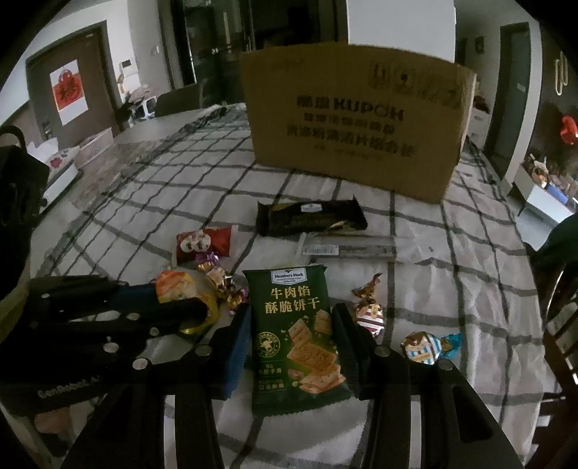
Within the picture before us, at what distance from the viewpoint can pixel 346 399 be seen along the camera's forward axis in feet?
0.329

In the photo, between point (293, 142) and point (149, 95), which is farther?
point (149, 95)

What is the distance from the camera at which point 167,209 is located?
0.753 ft

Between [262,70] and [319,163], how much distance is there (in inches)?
4.79

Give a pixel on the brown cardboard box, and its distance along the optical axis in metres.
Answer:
(357, 126), 0.180 metres

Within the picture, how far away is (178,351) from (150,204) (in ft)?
0.676

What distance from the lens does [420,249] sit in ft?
0.488

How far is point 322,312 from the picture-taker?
0.366ft

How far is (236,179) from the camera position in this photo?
25.7cm

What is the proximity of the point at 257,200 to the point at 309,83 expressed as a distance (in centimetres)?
13.0

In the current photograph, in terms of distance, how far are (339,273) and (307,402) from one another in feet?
0.305

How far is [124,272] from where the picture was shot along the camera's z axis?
0.171m

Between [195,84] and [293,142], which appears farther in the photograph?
[195,84]

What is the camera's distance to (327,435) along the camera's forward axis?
8.7 cm

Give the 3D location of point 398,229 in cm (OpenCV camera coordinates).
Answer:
(9.5, -1.7, 18.3)

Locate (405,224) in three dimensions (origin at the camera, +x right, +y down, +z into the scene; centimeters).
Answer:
(10.5, -2.3, 18.7)

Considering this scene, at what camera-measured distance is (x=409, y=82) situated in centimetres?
12.5

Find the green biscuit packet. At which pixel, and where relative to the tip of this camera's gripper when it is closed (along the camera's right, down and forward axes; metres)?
(296,332), offset (0.001, 0.005, -0.023)

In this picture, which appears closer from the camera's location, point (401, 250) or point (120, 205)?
point (401, 250)
